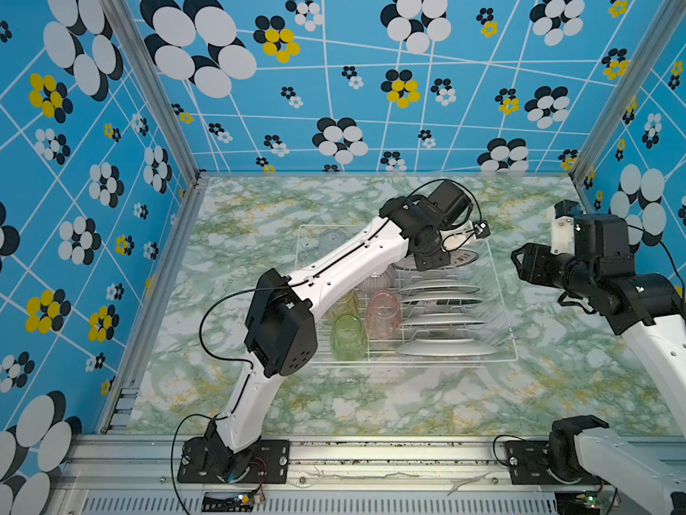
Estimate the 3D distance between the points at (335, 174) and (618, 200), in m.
0.792
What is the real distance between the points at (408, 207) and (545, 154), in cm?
78.0
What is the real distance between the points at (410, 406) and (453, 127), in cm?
72.7
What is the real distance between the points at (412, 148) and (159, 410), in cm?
90.6
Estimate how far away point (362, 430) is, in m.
0.792
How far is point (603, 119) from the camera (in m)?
1.089
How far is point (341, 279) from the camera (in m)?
0.535
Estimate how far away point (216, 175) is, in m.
1.245
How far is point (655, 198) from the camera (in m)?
0.947
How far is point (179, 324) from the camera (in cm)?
93.3
